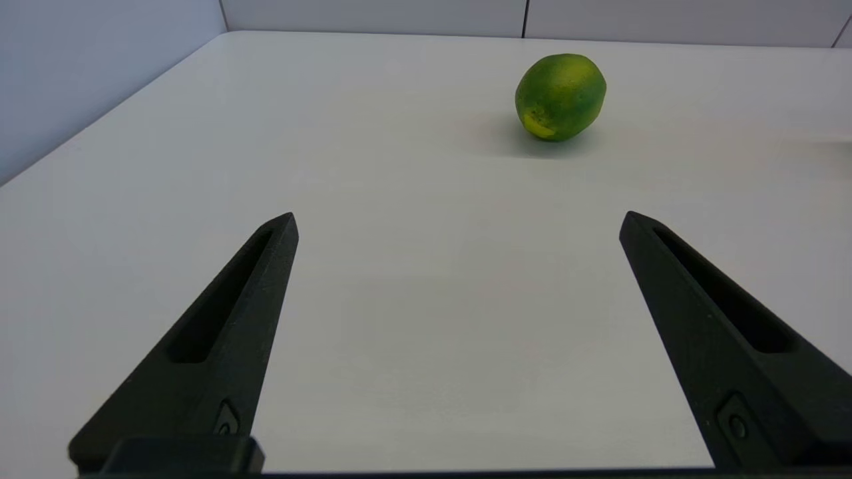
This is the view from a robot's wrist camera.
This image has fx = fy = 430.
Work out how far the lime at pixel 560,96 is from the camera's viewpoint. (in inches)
It's 12.3 in away.
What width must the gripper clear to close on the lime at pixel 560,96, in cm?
Around 6.9 cm across.
